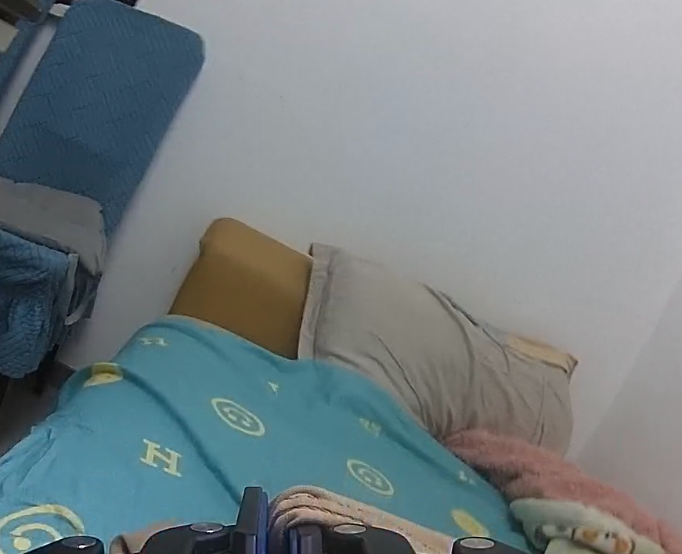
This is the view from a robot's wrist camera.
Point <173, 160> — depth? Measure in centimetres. About 123.7 centimetres.
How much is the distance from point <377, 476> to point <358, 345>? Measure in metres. About 0.344 metres.
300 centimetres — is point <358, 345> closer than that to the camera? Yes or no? Yes.
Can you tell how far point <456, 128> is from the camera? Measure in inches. About 50.8 inches.
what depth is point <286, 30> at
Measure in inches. About 48.4 inches.
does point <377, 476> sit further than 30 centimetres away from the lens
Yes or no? Yes.
